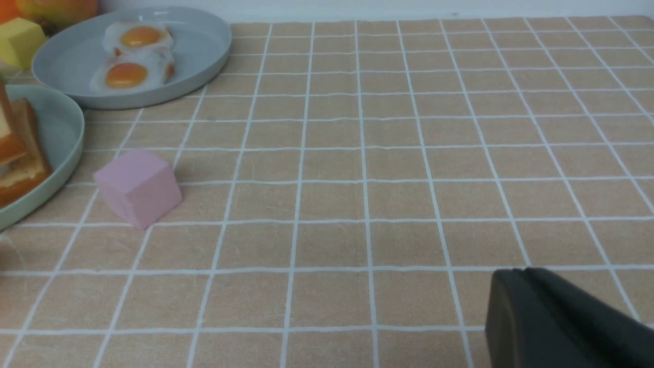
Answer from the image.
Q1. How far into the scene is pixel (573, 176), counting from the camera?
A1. 13.2 inches.

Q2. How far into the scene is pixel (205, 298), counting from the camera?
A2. 10.5 inches.

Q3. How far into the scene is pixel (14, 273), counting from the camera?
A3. 11.1 inches.

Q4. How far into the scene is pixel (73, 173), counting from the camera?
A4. 13.7 inches.

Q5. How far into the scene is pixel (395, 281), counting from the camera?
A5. 10.7 inches.

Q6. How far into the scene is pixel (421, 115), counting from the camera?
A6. 15.4 inches.

